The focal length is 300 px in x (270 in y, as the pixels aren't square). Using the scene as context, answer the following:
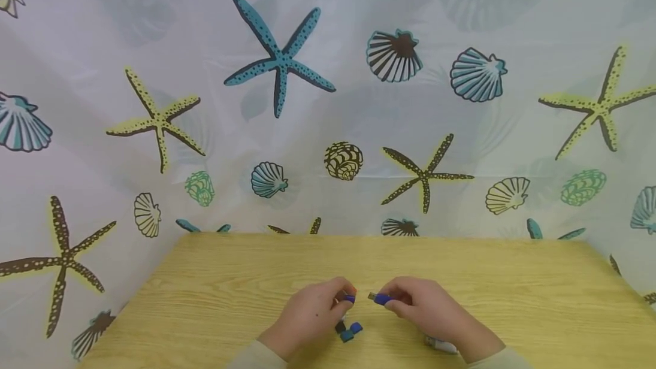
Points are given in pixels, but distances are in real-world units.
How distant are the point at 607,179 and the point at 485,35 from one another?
43.0cm

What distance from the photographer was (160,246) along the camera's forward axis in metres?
0.701

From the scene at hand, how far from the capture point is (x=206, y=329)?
54.2 centimetres

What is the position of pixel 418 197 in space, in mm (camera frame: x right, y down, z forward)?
(204, 34, 669)

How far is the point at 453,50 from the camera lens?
496mm

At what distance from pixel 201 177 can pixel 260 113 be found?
0.236m

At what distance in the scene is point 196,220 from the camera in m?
0.772

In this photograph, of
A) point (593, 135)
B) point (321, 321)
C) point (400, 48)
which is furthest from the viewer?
point (593, 135)

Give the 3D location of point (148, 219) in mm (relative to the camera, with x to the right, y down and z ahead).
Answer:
(-386, 84, 665)

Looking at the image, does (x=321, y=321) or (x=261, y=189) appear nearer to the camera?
(x=321, y=321)

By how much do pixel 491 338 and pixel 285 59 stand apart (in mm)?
570

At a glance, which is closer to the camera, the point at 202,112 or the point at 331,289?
the point at 331,289

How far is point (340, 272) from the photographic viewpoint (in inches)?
25.75

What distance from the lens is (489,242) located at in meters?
0.700

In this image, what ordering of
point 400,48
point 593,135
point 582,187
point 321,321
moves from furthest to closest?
point 582,187 > point 593,135 > point 400,48 > point 321,321

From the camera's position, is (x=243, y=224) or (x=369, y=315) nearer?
(x=369, y=315)

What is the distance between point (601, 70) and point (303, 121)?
1.711 ft

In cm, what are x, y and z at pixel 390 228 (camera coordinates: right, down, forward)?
(15.2, 11.9, 72.7)

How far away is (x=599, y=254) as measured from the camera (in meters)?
0.653

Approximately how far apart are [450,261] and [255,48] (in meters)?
0.613

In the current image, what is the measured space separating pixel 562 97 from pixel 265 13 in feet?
1.753

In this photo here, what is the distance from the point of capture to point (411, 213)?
0.698m

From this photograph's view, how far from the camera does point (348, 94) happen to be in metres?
0.552
